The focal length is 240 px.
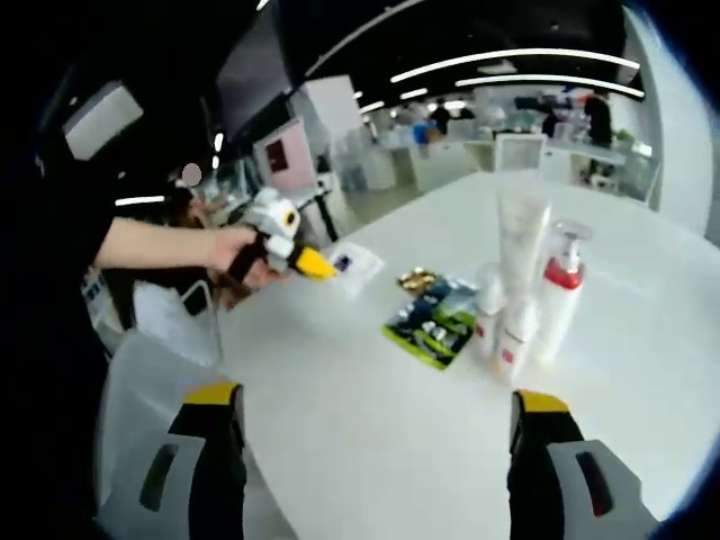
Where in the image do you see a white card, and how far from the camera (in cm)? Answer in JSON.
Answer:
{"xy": [343, 261], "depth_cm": 30.6}

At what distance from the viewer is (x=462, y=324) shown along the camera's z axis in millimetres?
308

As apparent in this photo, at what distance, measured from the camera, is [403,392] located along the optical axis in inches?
10.08

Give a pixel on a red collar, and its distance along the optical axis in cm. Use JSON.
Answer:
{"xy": [565, 277], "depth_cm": 15.7}

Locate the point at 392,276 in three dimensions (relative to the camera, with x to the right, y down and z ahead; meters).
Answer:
(0.035, -0.010, 0.456)

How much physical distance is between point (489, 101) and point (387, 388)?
5.361 metres

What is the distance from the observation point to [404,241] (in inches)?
22.15

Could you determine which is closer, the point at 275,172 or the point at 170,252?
the point at 170,252

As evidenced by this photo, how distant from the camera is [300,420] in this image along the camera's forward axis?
251 millimetres

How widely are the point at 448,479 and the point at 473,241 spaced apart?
449mm

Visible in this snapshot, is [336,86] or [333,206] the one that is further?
[336,86]

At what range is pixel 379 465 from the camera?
189 mm

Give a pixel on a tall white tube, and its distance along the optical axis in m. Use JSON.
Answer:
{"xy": [520, 242], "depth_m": 0.193}

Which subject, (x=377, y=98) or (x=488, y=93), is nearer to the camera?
(x=488, y=93)

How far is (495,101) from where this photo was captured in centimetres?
328.1

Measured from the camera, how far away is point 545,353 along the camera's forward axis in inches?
8.17

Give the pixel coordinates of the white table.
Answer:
[630,281]

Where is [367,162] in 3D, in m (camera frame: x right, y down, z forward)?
(-0.106, -1.921, 3.521)

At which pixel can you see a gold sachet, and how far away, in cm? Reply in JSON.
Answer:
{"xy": [416, 278], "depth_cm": 42.6}

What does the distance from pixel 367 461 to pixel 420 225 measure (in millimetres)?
550

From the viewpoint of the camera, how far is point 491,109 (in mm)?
3454

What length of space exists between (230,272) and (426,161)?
2816mm
